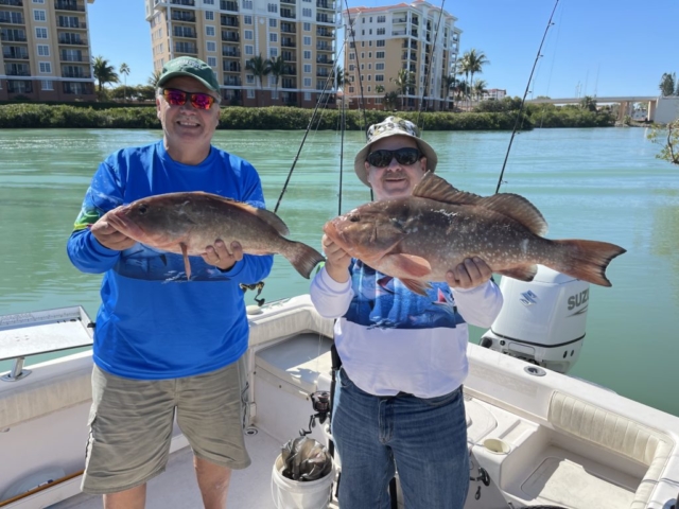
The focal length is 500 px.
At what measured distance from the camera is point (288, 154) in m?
32.0

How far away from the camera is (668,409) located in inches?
256

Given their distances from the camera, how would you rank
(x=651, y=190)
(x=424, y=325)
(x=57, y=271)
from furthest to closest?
(x=651, y=190) > (x=57, y=271) > (x=424, y=325)

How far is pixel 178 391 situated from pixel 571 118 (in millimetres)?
74062

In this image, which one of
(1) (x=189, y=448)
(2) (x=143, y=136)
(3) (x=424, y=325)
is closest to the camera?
(3) (x=424, y=325)

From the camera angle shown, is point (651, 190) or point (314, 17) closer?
point (651, 190)

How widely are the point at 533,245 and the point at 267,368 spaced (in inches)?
107

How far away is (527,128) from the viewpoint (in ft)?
189

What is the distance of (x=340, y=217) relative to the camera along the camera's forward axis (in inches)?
89.5

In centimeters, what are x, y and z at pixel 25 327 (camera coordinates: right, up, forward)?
(-187, -43, 296)

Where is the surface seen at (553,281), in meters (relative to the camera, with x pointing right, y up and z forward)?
(1.92, -0.24, 4.46)

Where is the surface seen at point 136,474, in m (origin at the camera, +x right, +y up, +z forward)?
(-1.03, -1.12, 2.52)

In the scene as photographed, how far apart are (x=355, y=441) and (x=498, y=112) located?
6145 cm

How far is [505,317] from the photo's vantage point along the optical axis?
4.67m

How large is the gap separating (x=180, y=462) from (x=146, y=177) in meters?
2.49

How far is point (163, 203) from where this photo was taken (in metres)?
2.25

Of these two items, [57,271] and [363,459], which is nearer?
[363,459]

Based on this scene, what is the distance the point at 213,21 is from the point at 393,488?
263 feet

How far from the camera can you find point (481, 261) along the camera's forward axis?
215 cm

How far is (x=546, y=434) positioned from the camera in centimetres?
351

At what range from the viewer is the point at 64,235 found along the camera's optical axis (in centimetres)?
1397

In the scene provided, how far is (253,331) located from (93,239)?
7.02 ft

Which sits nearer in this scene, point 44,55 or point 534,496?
point 534,496
